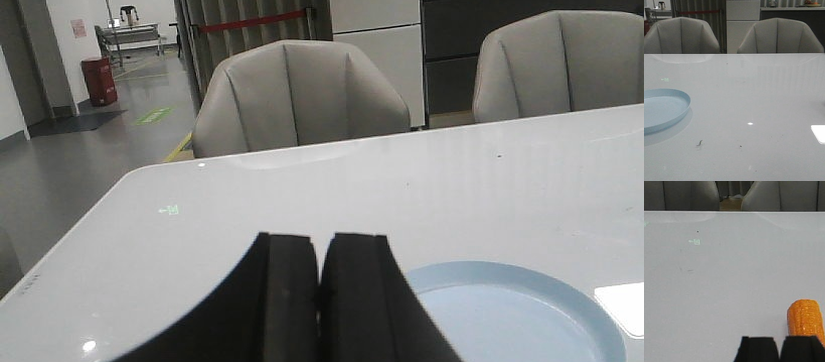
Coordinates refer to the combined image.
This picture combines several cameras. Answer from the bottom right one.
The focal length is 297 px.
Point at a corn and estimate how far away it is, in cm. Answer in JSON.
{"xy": [805, 321], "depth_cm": 34.9}
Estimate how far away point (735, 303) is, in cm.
46.2
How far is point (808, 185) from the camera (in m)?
1.018
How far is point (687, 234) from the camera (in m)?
0.734
